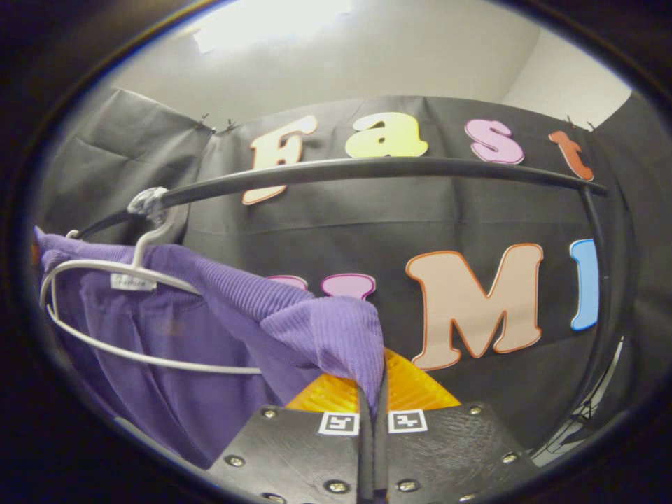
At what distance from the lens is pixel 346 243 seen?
0.509 metres

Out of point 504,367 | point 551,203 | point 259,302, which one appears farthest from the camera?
point 551,203

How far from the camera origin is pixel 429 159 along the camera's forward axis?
0.497 ft

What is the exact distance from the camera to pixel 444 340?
398 mm

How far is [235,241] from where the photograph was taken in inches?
23.88

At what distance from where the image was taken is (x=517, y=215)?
0.413m

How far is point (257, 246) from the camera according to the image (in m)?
0.580

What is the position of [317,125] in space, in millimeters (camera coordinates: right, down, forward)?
(-82, -494, 664)

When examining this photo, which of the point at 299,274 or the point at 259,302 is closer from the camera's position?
the point at 259,302

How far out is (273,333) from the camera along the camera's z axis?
14.0 centimetres

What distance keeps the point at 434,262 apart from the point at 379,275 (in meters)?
0.122

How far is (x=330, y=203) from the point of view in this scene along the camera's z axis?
55.1 centimetres

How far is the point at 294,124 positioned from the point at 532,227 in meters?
0.840

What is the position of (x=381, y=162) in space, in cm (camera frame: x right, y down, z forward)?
(3.2, -7.7, 15.4)

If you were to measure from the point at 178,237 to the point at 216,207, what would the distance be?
0.561 feet

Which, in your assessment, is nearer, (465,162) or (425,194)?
(465,162)

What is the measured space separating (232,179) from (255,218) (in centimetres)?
46.4

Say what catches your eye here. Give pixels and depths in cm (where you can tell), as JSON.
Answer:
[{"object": "rail", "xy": [376, 169], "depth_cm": 15.7}, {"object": "white hanger", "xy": [139, 255]}, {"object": "black upright post", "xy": [604, 308]}]
